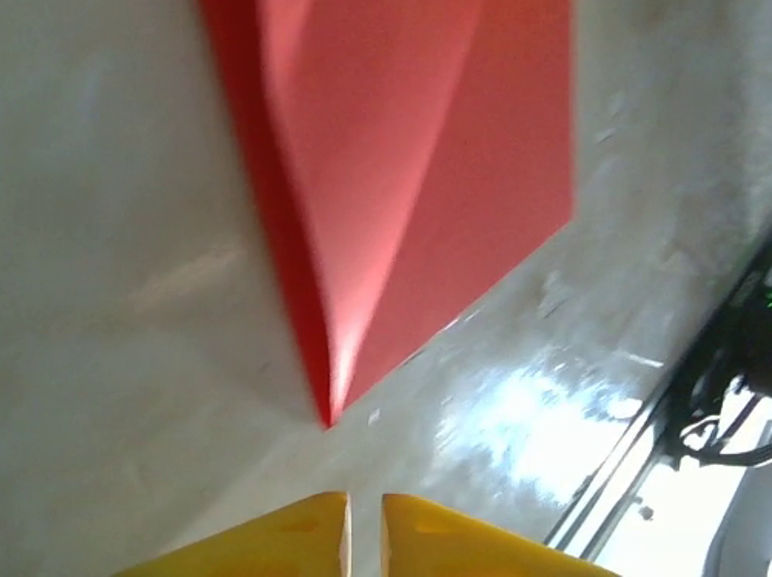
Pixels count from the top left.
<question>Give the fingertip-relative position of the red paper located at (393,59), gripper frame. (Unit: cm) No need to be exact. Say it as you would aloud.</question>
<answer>zero centimetres right; six centimetres up; four centimetres forward</answer>
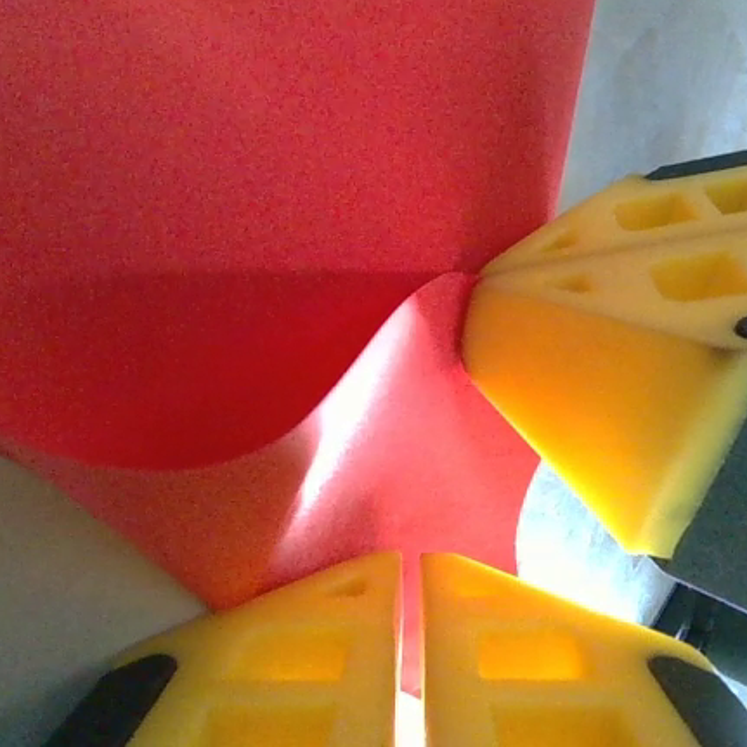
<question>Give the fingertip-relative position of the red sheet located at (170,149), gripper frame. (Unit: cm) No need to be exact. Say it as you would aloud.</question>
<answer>two centimetres left; six centimetres up; one centimetre back</answer>
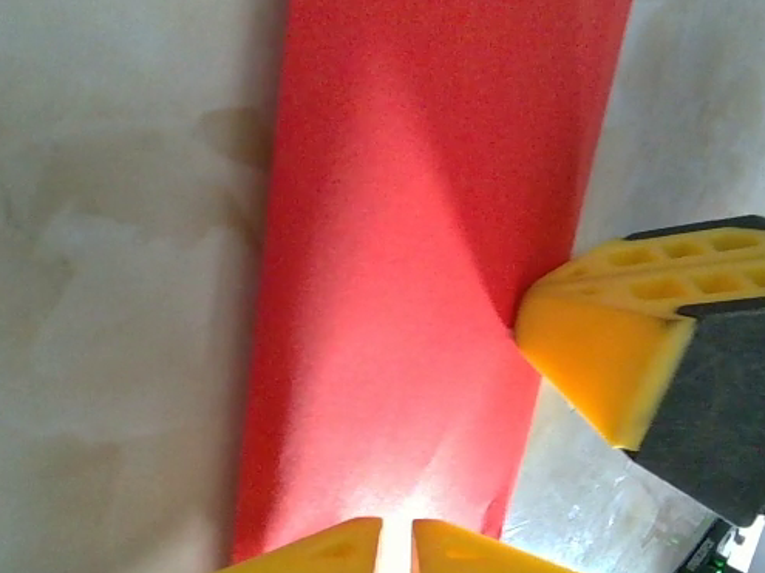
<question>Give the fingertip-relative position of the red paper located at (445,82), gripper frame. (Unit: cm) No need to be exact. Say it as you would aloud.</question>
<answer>one centimetre right; six centimetres up; four centimetres forward</answer>
